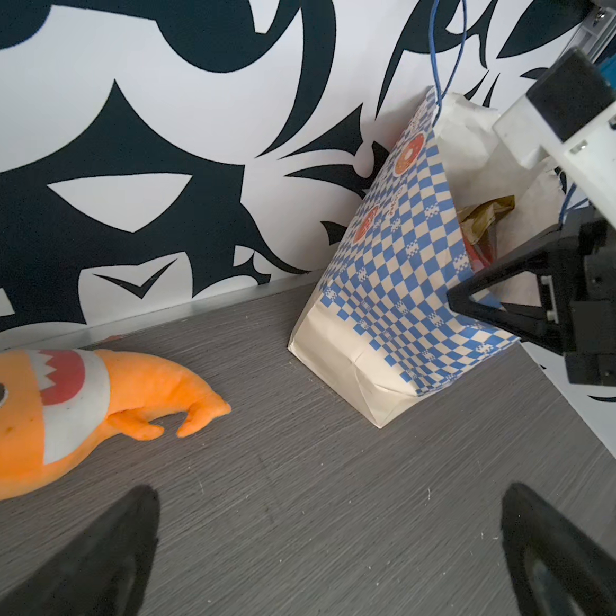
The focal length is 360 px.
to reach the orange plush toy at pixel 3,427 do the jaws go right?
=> No
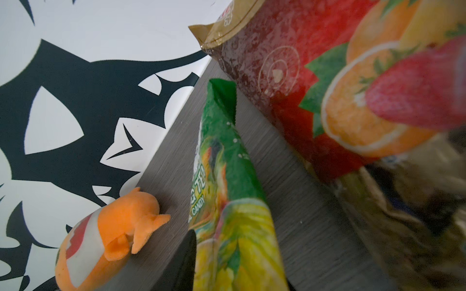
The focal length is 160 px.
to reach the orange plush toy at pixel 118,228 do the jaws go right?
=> No
